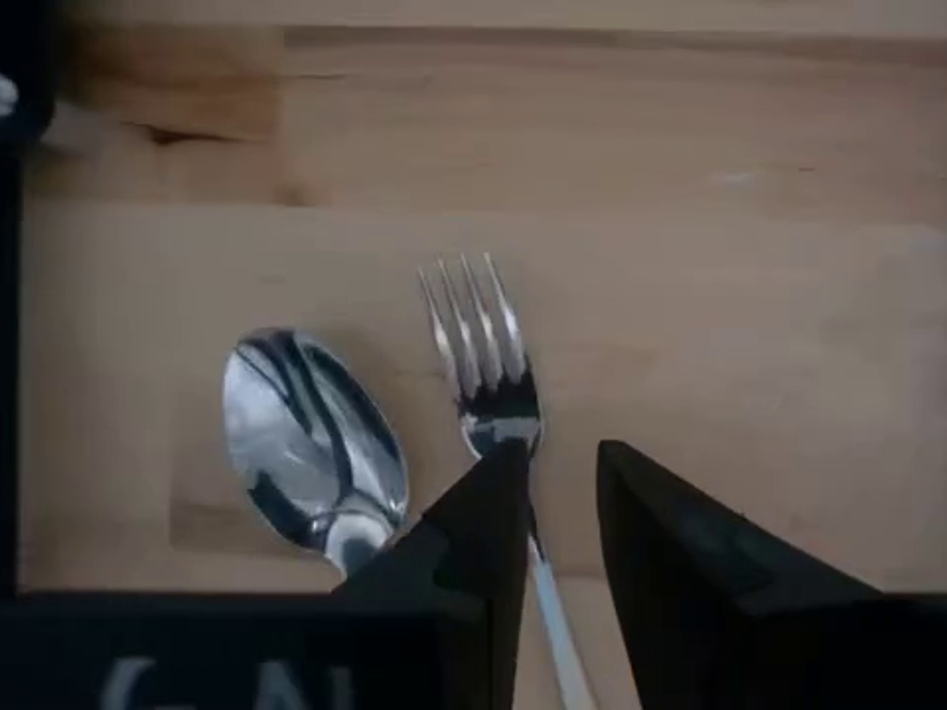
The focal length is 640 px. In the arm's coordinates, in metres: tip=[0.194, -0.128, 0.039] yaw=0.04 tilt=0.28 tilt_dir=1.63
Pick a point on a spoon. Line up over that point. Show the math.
Spoon: pixel (316, 444)
Where the gripper would land: (551, 421)
Offset right in the picture ≈ -0.059 m
Offset up in the picture ≈ -0.005 m
Picture right, in the arm's axes = (cos(yaw), sin(yaw)) = (cos(0.04), sin(0.04)) = (0.999, 0.040)
Picture up, in the arm's axes = (-sin(yaw), cos(yaw)) = (-0.040, 0.999)
Move = offset right × picture right + offset up × picture up = -0.059 × (0.999, 0.040) + (-0.005) × (-0.040, 0.999) = (-0.059, -0.007) m
Goal = tip + move = (0.194, -0.128) + (-0.059, -0.007) = (0.135, -0.135) m
Distance to move = √((-0.059)² + (-0.007)²) = 0.059 m
Lined up to begin with (within 0.02 m)? 0.059 ≥ 0.02, so no
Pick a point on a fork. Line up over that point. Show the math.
Fork: pixel (490, 375)
Where the gripper would land: (551, 421)
Offset right in the picture ≈ -0.016 m
Offset up in the picture ≈ 0.012 m
Picture right, in the arm's axes = (cos(yaw), sin(yaw)) = (cos(0.04), sin(0.04)) = (0.999, 0.040)
Picture up, in the arm's axes = (-sin(yaw), cos(yaw)) = (-0.040, 0.999)
Move = offset right × picture right + offset up × picture up = -0.016 × (0.999, 0.040) + 0.012 × (-0.040, 0.999) = (-0.016, 0.011) m
Goal = tip + move = (0.194, -0.128) + (-0.016, 0.011) = (0.178, -0.117) m
Distance to move = √((-0.016)² + 0.011²) = 0.019 m
Lined up to begin with (within 0.02 m)? 0.019 < 0.02, so yes
